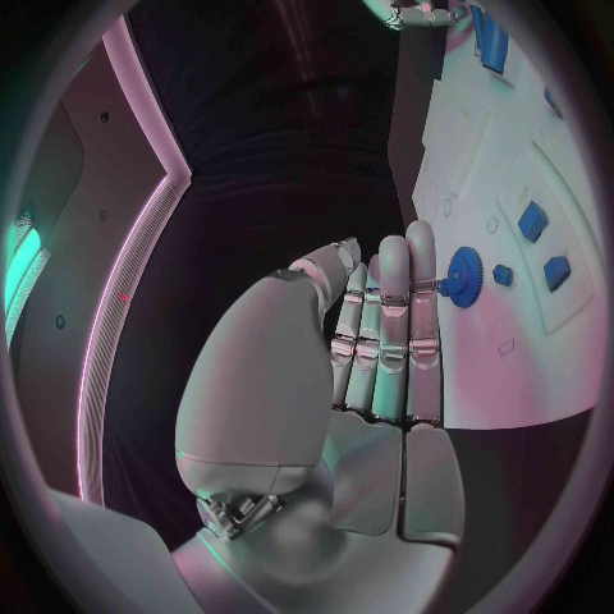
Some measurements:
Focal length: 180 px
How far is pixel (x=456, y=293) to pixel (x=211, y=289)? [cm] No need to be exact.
Approx. 89cm.
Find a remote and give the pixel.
There isn't a remote in this view.
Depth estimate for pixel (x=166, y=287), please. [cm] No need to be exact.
Approx. 83cm.
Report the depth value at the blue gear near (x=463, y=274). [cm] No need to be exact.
Approx. 16cm.
